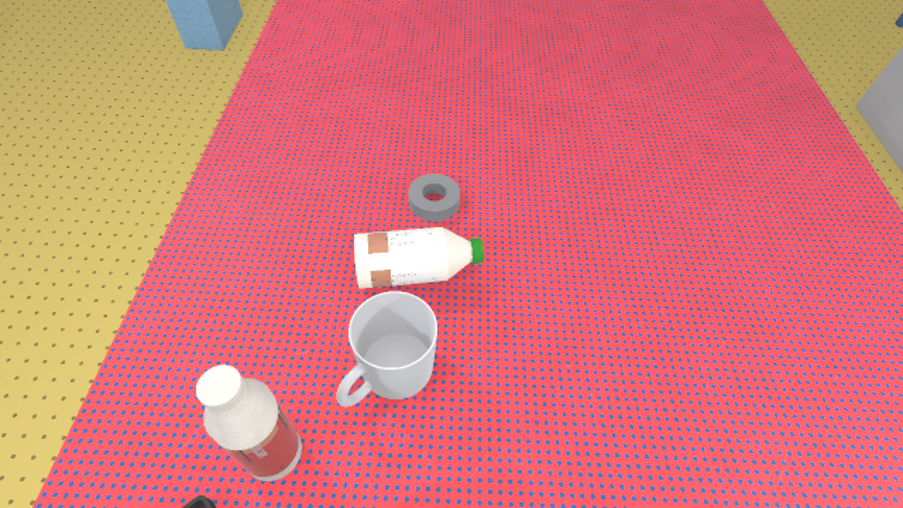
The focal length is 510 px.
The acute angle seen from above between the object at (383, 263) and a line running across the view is 8 deg.
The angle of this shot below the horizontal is 53 deg.
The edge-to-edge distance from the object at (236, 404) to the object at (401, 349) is 44mm.
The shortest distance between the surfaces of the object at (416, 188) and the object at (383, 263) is 47mm.
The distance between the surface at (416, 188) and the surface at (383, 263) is 154mm.
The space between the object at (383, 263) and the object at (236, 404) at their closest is 156mm.
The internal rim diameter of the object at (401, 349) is 79mm.
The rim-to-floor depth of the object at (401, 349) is 75mm.
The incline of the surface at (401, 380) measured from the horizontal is 87 deg.
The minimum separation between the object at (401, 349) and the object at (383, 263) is 48mm.
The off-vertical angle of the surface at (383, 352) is 90 deg.
